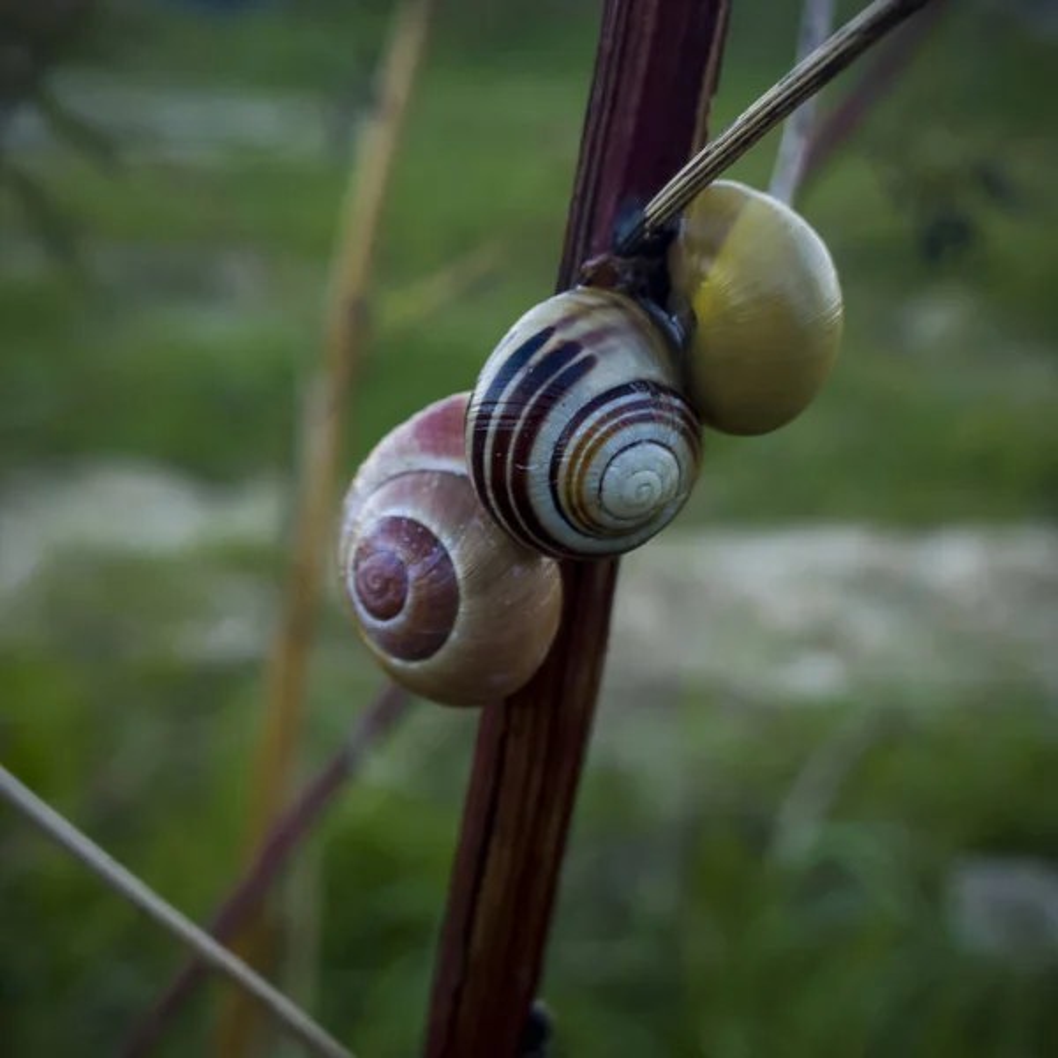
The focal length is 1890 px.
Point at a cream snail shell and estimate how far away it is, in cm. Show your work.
Pixel: (441, 570)
Edge pixels: (392, 432), (487, 700)
Apparent span = √((487 - 392)² + (700 - 432)²) = 284 px
Real span ≈ 2.0 cm
Distance = focal length · real span / apparent span = 1890 · 2.0 / 284 = 13.3 cm
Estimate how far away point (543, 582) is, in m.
0.13
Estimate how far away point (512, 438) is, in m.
0.12
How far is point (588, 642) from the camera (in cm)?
13.7
